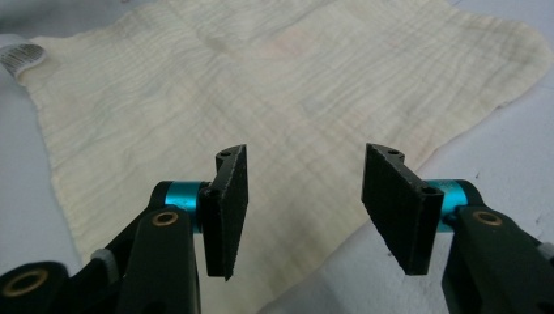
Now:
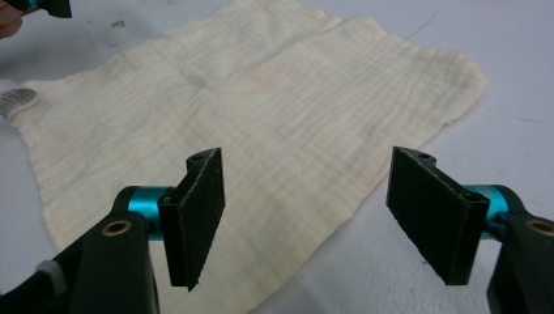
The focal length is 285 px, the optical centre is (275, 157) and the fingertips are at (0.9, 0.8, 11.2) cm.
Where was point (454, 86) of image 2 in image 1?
[512, 62]
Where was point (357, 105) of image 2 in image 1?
[395, 79]
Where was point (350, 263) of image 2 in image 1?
[382, 258]
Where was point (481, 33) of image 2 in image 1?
out of view
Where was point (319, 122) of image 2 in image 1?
[351, 96]
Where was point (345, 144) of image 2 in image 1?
[380, 123]
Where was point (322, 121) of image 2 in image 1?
[354, 95]
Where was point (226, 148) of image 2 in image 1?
[246, 120]
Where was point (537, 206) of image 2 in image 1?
out of view
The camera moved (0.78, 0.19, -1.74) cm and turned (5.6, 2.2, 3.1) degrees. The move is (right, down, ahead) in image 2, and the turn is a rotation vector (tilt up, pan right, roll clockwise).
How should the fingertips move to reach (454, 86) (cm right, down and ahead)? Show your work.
Match in image 1: (512, 62)
Lens distortion: small
Without the rotation = (512, 62) rotated by (-5.6, -2.2, -3.1) degrees = (483, 83)
Parallax in x = 483 − 454 = 29 px
Pixels from centre = 483 − 275 = 208 px
Depth = (focal length × move right − pixels from centre × move ahead) ÷ parallax = (285 × 0.78 − 208 × (-1.74)) ÷ 29 = (222.3 − (-361.92)) ÷ 29 = 584.22 ÷ 29 = 20.1 cm
Right of the camera = (x − centre x) × depth ÷ focal length = (454 − 275) × 20.1 ÷ 285 = 12.6 cm
Down from the camera = (y − centre y) × depth ÷ focal length = (86 − 157) × 20.1 ÷ 285 = -5.0 cm
From the fingertips = (right, down, depth) − fingertips = (12.6, -5.0, 20.1) − (0.9, 0.8, 11.2) = (11.7, -5.8, 8.9) cm
Between the fingers? no
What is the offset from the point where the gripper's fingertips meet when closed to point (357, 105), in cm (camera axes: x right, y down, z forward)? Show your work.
Match in image 1: (395, 79)
Lens distortion: small
Without the rotation = (395, 79) rotated by (-5.6, -2.2, -3.1) degrees = (376, 103)
Parallax in x = 376 − 357 = 19 px
Pixels from centre = 376 − 275 = 101 px
Depth = (focal length × move right − pixels from centre × move ahead) ÷ parallax = (285 × 0.78 − 101 × (-1.74)) ÷ 19 = (222.3 − (-175.74)) ÷ 19 = 398.04 ÷ 19 = 20.9 cm
Right of the camera = (x − centre x) × depth ÷ focal length = (357 − 275) × 20.9 ÷ 285 = 6.0 cm
Down from the camera = (y − centre y) × depth ÷ focal length = (105 − 157) × 20.9 ÷ 285 = -3.8 cm
From the fingertips = (right, down, depth) − fingertips = (6.0, -3.8, 20.9) − (0.9, 0.8, 11.2) = (5.1, -4.6, 9.7) cm
Between the fingers? no
